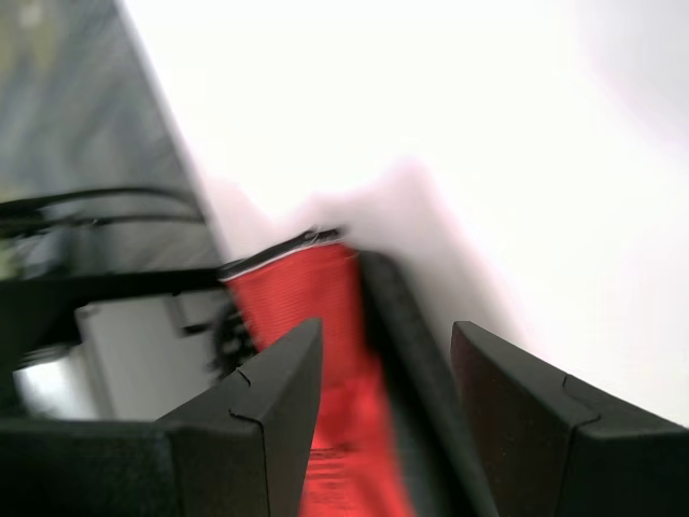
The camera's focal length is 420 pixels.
How far away does the point at [164, 433] sit from the point where this was shot? Answer: 3.4 cm
Depth to the point at [556, 434], please. Answer: 6.1 cm
Need the farther of the point at [268, 441] and the point at [98, 463] from the camera. Answer: the point at [268, 441]
What's the depth to the point at [566, 390]? Answer: 6.7 cm
How far does the camera sit from the point at [484, 360]? Answer: 8.3 cm
